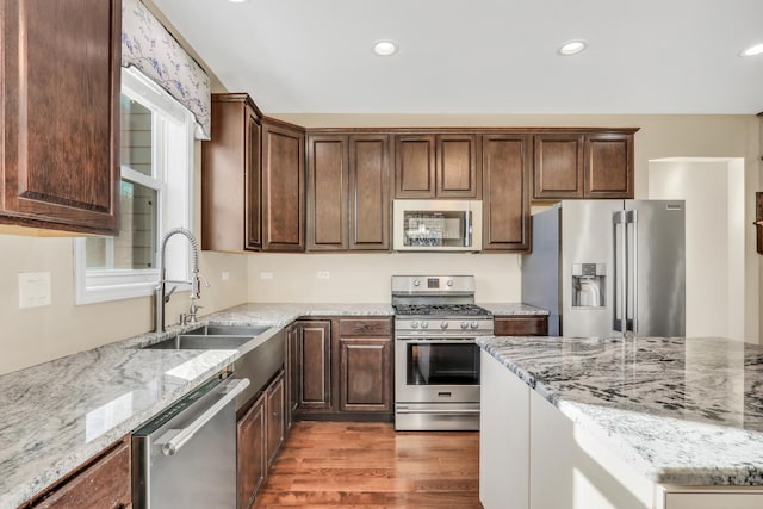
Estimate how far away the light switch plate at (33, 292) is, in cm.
134.6
